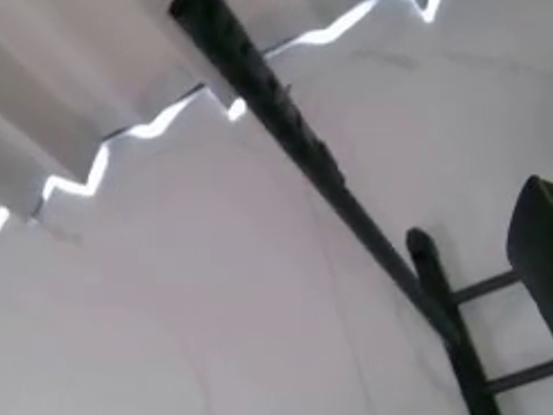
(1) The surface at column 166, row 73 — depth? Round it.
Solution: approx. 1.5 m
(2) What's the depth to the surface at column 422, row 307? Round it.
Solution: approx. 0.9 m
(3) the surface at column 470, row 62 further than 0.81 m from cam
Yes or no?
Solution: yes
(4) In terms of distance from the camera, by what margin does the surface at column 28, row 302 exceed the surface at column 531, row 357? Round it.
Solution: approx. 0.5 m
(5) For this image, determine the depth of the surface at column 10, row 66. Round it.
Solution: approx. 1.4 m
